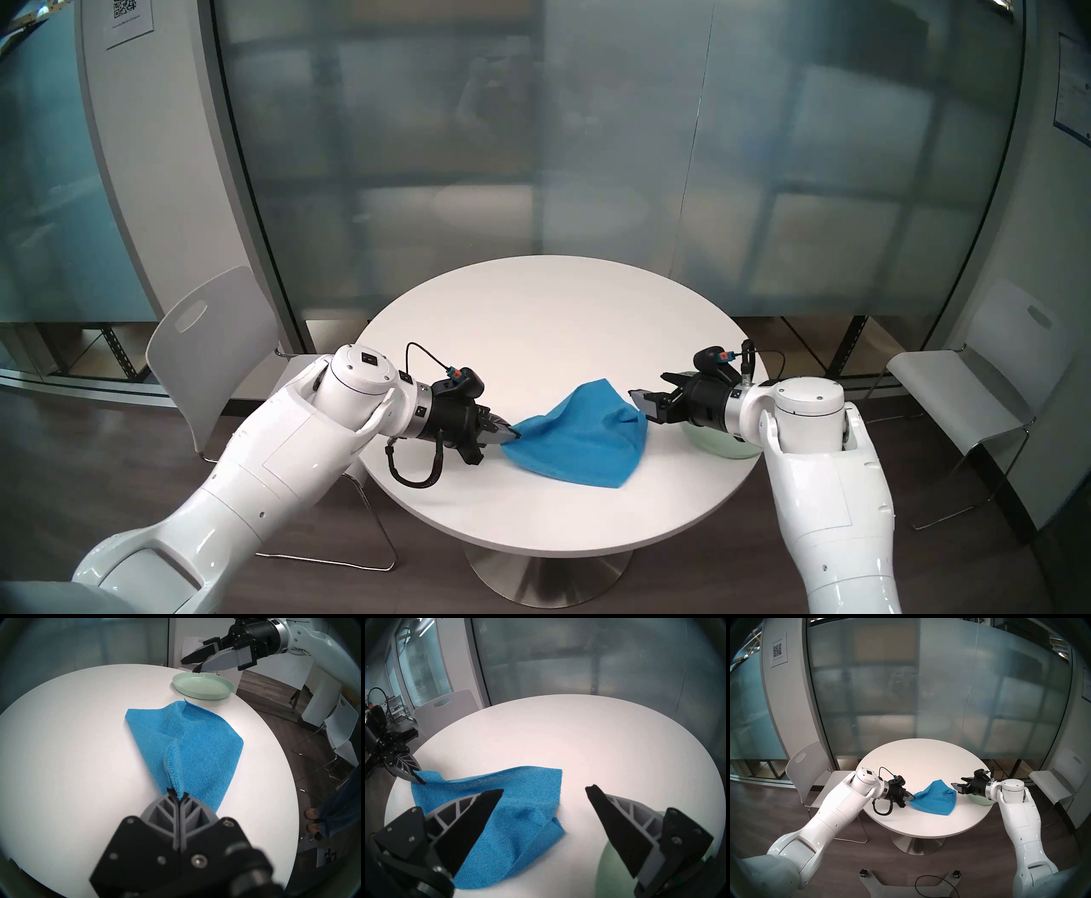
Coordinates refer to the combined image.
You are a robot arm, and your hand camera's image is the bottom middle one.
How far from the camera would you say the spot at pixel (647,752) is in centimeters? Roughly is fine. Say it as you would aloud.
Twenty-nine centimetres

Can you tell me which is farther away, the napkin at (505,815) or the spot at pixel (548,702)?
The spot at pixel (548,702)

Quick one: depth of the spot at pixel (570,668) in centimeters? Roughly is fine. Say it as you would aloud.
Seventy-four centimetres

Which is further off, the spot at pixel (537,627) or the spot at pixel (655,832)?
The spot at pixel (537,627)

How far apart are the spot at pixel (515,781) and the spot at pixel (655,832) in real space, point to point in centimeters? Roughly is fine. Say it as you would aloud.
Twenty-three centimetres

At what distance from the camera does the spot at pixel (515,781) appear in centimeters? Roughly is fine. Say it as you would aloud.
Twenty-six centimetres

